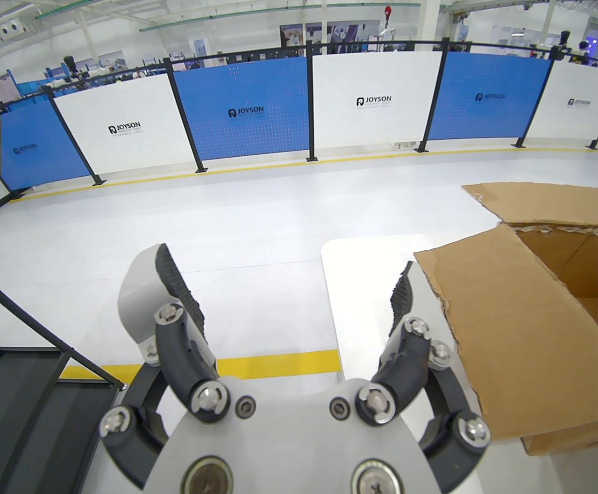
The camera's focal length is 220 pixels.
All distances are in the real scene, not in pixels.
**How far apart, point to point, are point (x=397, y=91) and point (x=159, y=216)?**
Around 268cm.

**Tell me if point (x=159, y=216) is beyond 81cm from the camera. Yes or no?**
Yes.

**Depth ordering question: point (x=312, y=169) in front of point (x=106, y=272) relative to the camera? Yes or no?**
No.

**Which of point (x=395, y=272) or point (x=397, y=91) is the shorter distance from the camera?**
Point (x=395, y=272).

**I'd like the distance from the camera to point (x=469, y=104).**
Around 234cm.

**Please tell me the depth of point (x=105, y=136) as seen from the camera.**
Around 230cm.

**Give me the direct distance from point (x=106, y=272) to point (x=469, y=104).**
Around 382cm.

